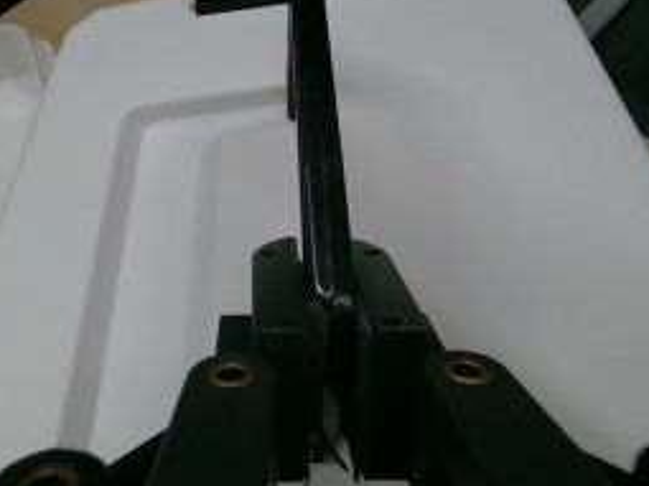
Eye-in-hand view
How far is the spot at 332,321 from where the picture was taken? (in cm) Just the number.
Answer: 8.1
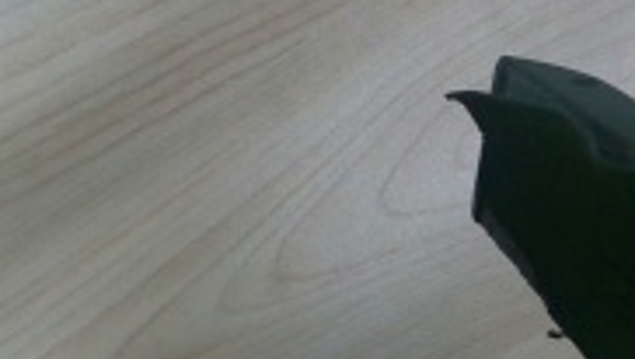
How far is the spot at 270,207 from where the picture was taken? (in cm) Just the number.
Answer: 18.7
